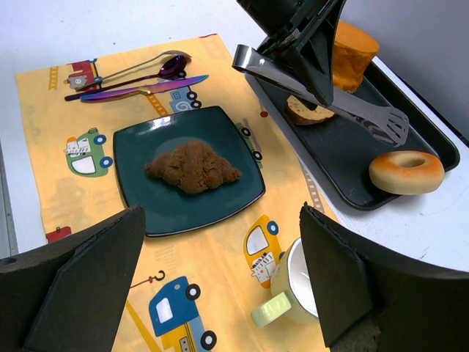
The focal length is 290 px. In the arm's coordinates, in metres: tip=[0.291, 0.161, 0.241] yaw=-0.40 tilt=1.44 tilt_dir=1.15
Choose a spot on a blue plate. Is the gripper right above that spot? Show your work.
Blue plate: at (174, 212)
Where the gripper would land: (205, 291)
Offset right in the image ≈ -0.046 m
Offset up in the image ≈ 0.093 m
Image right, in the arm's axes = (cos(yaw), sin(yaw)) = (cos(-0.40), sin(-0.40)) = (0.921, -0.389)
Image up, in the arm's axes = (-sin(yaw), cos(yaw)) = (0.389, 0.921)
Move = offset right × image right + offset up × image up = -0.046 × (0.921, -0.389) + 0.093 × (0.389, 0.921) = (-0.006, 0.104) m
New position = tip + move = (0.291, 0.161) + (-0.006, 0.104) = (0.285, 0.265) m
Length of the move = √((-0.006)² + 0.104²) = 0.104 m
Lined up (within 0.02 m)? 0.104 ≥ 0.02, so no
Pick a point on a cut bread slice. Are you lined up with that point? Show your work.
Cut bread slice: at (302, 116)
Where the gripper would land: (205, 291)
Offset right in the image ≈ 0.139 m
Offset up in the image ≈ 0.265 m
Image right, in the arm's axes = (cos(yaw), sin(yaw)) = (cos(-0.40), sin(-0.40)) = (0.921, -0.389)
Image up, in the arm's axes = (-sin(yaw), cos(yaw)) = (0.389, 0.921)
Move = offset right × image right + offset up × image up = 0.139 × (0.921, -0.389) + 0.265 × (0.389, 0.921) = (0.231, 0.190) m
New position = tip + move = (0.291, 0.161) + (0.231, 0.190) = (0.522, 0.351) m
Length of the move = √(0.231² + 0.190²) = 0.299 m
Lined up (within 0.02 m)? 0.299 ≥ 0.02, so no
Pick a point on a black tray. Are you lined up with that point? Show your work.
Black tray: at (342, 148)
Where the gripper would land: (205, 291)
Offset right in the image ≈ 0.209 m
Offset up in the image ≈ 0.225 m
Image right, in the arm's axes = (cos(yaw), sin(yaw)) = (cos(-0.40), sin(-0.40)) = (0.921, -0.389)
Image up, in the arm's axes = (-sin(yaw), cos(yaw)) = (0.389, 0.921)
Move = offset right × image right + offset up × image up = 0.209 × (0.921, -0.389) + 0.225 × (0.389, 0.921) = (0.280, 0.126) m
New position = tip + move = (0.291, 0.161) + (0.280, 0.126) = (0.571, 0.287) m
Length of the move = √(0.280² + 0.126²) = 0.307 m
Lined up (within 0.02 m)? 0.307 ≥ 0.02, so no
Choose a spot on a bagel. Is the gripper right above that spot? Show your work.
Bagel: at (406, 172)
Where the gripper would land: (205, 291)
Offset right in the image ≈ 0.262 m
Offset up in the image ≈ 0.150 m
Image right, in the arm's axes = (cos(yaw), sin(yaw)) = (cos(-0.40), sin(-0.40)) = (0.921, -0.389)
Image up, in the arm's axes = (-sin(yaw), cos(yaw)) = (0.389, 0.921)
Move = offset right × image right + offset up × image up = 0.262 × (0.921, -0.389) + 0.150 × (0.389, 0.921) = (0.300, 0.036) m
New position = tip + move = (0.291, 0.161) + (0.300, 0.036) = (0.591, 0.197) m
Length of the move = √(0.300² + 0.036²) = 0.302 m
Lined up (within 0.02 m)? 0.302 ≥ 0.02, so no
